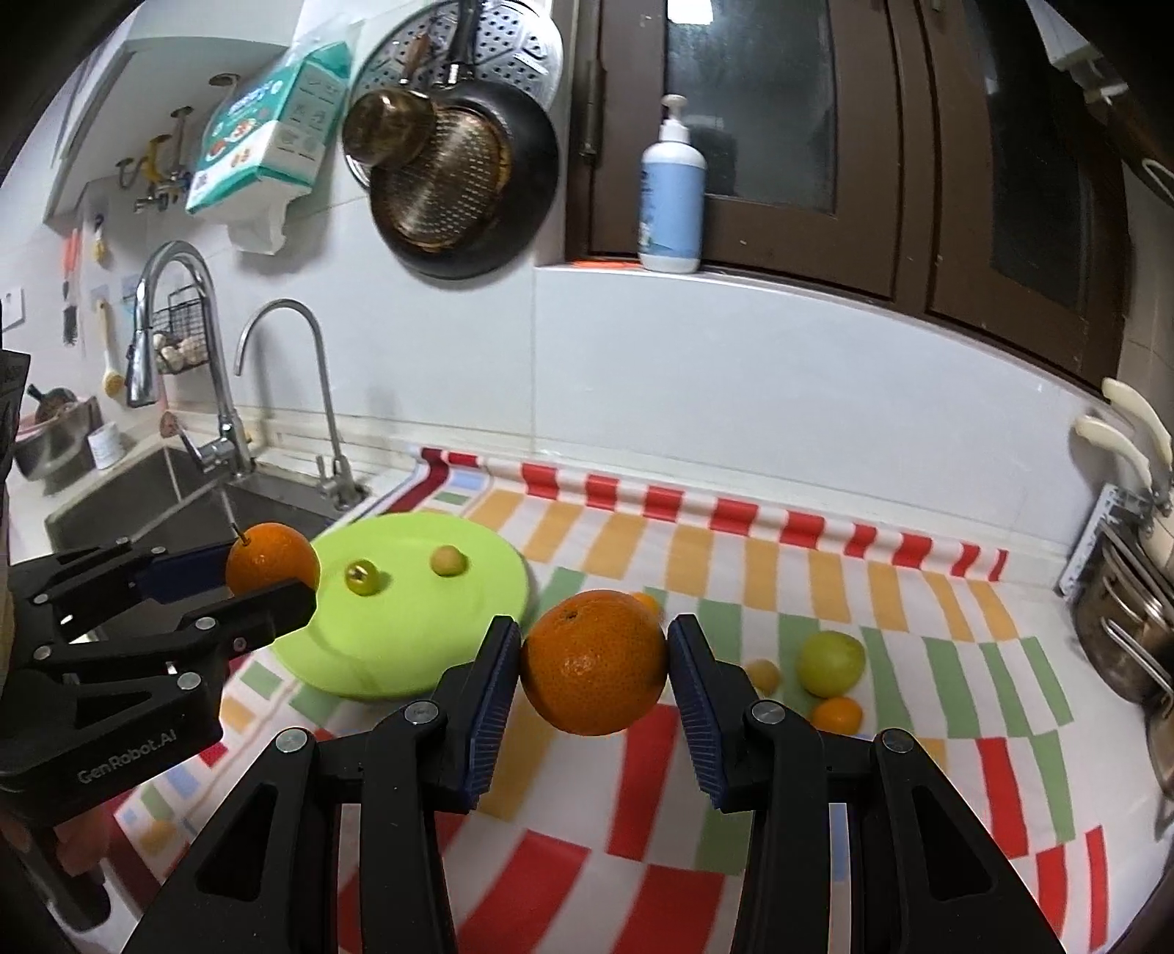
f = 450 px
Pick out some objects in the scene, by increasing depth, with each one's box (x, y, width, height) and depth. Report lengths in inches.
1. green apple: [796, 631, 70, 68], 10.3 in
2. green plate: [273, 513, 256, 186], 12.0 in
3. black frying pan: [370, 0, 190, 280], 13.0 in
4. silver faucet: [233, 299, 131, 210], 19.1 in

